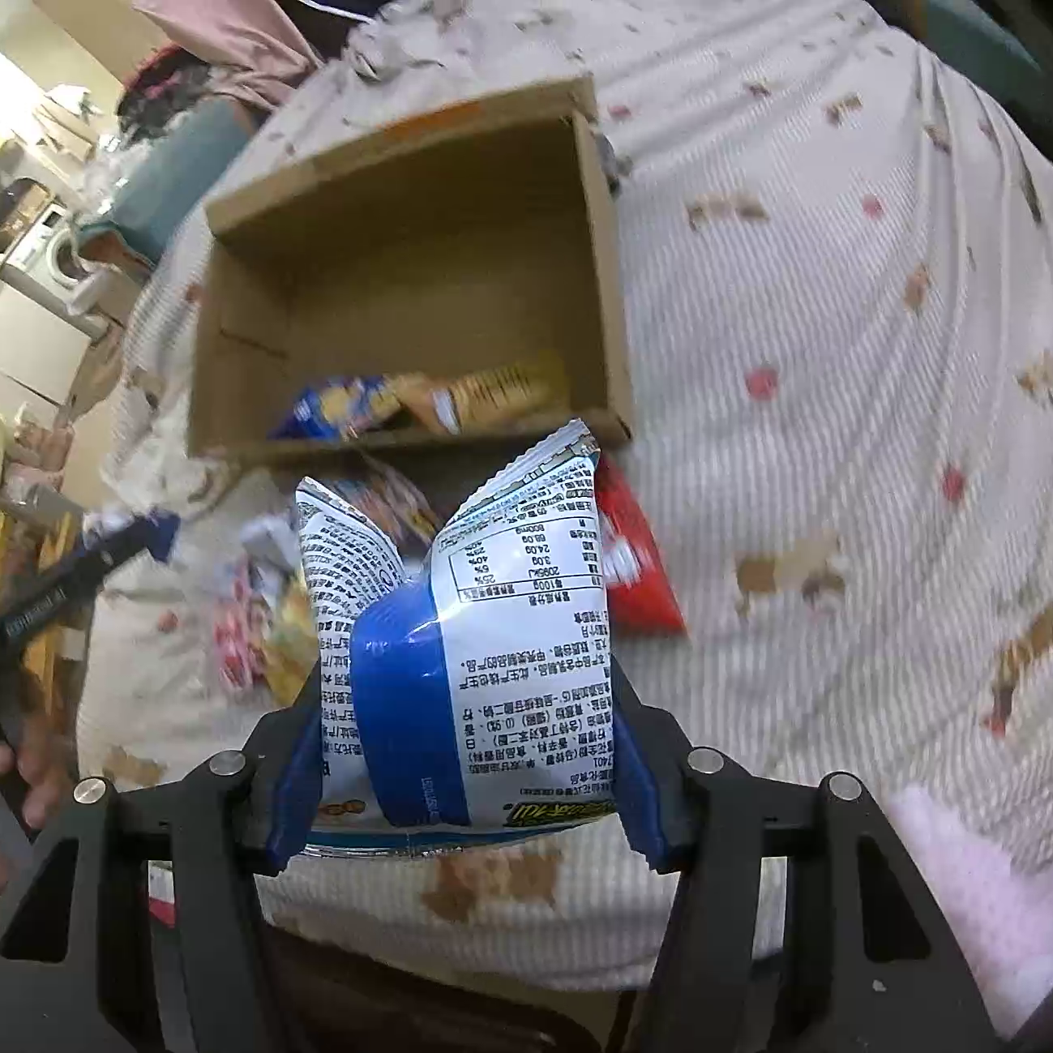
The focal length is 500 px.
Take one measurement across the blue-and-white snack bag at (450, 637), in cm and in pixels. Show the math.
Real size: about 5.7 cm
Edge pixels: (320, 643), (608, 630)
Size in the image = sqrt((608 - 320)^2 + (643 - 630)^2) = 288 px
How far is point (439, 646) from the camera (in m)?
0.092
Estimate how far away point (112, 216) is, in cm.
40.1
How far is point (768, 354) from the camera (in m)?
0.254
